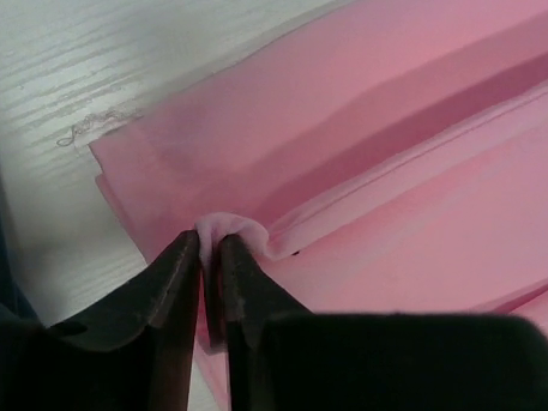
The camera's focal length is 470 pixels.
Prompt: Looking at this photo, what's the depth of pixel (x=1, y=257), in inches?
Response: 6.7 inches

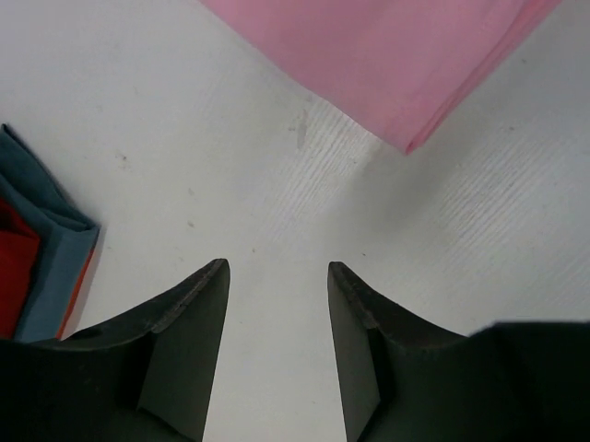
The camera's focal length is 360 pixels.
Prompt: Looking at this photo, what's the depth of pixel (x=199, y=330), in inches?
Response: 4.1 inches

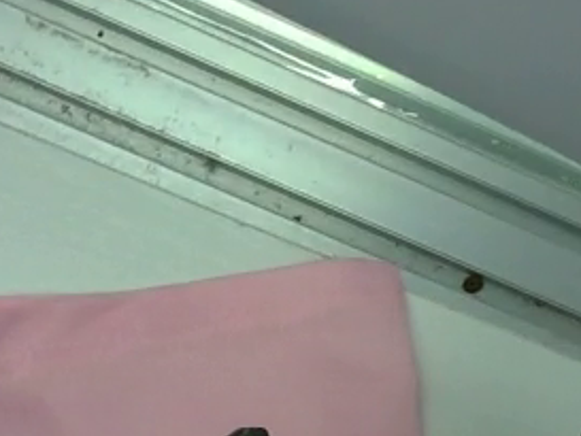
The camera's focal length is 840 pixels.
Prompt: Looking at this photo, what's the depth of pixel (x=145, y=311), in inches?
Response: 9.9 inches

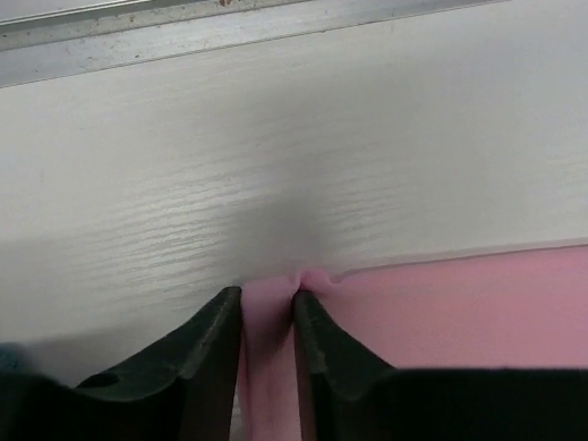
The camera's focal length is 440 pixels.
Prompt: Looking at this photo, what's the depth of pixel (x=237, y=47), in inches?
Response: 5.7 inches

